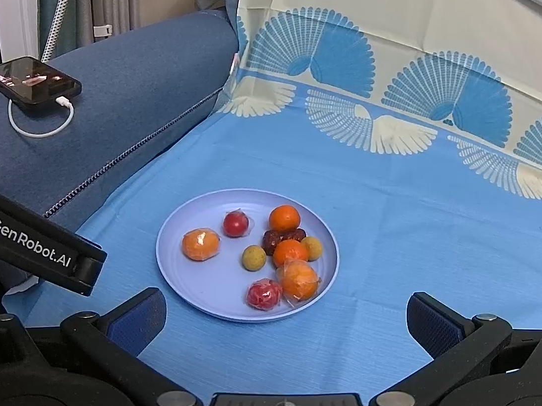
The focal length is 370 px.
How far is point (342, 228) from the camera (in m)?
0.472
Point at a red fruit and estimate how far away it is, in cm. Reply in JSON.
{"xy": [263, 295], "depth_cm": 34.2}
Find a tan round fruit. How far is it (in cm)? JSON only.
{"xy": [252, 259], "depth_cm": 38.5}
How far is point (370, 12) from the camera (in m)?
0.642
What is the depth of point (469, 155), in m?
0.651
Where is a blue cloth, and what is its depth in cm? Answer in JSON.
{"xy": [418, 221], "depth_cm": 49.6}
